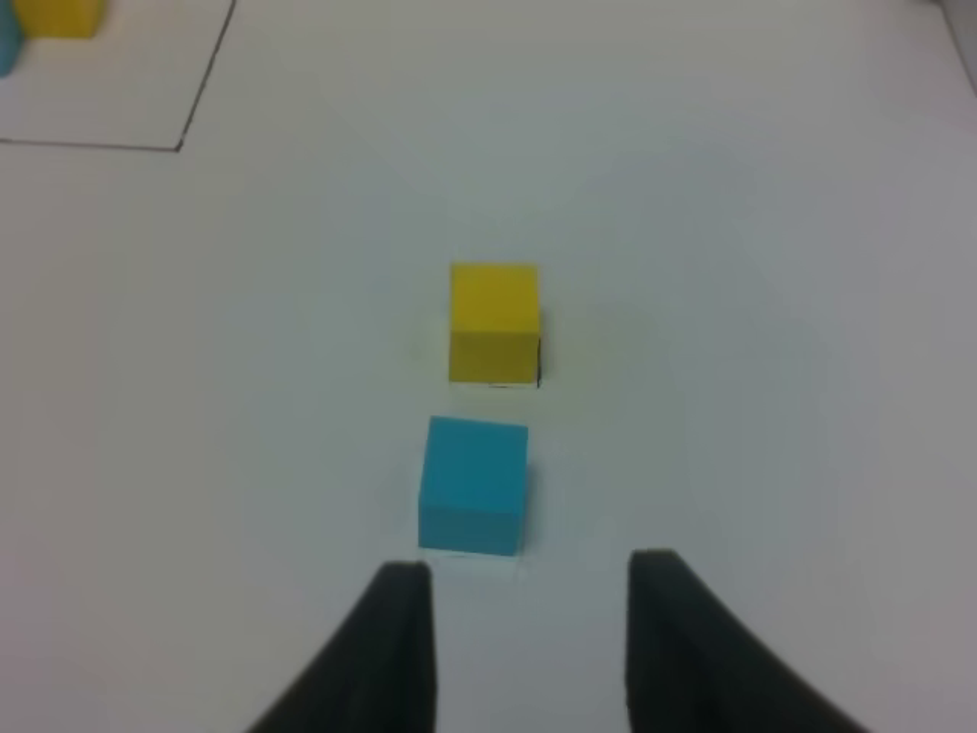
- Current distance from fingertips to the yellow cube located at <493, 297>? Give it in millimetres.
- approximately 308 mm
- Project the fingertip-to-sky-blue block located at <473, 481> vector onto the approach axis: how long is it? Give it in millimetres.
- approximately 221 mm
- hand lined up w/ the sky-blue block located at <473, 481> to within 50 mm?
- nope
